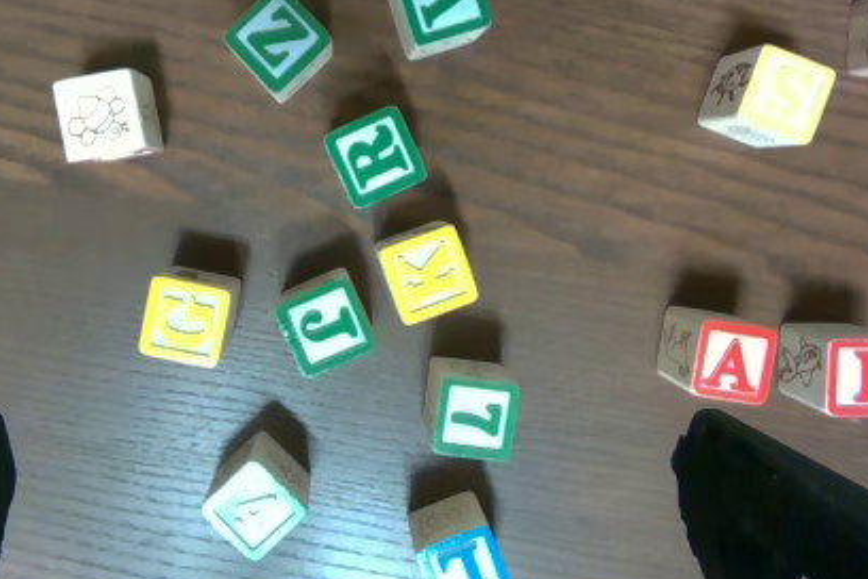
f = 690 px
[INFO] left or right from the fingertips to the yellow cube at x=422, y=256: right
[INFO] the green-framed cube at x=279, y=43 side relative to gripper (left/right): left
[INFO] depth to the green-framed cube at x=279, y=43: 0.25 meters
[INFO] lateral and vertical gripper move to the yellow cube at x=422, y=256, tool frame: right 0.03 meters; down 0.06 meters
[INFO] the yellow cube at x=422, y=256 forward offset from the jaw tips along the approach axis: 0.15 meters
